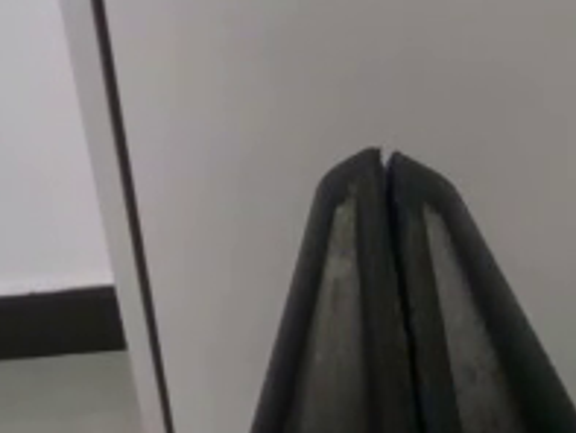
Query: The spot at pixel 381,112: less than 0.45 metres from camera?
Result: yes
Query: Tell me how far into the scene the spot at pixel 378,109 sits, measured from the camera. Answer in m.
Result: about 0.337 metres
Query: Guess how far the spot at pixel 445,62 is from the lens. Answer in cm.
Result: about 32.8 centimetres
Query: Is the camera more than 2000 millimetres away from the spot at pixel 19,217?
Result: no
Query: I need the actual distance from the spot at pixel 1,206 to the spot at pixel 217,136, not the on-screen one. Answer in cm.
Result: about 45.4 centimetres
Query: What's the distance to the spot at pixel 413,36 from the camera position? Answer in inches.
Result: about 12.5 inches
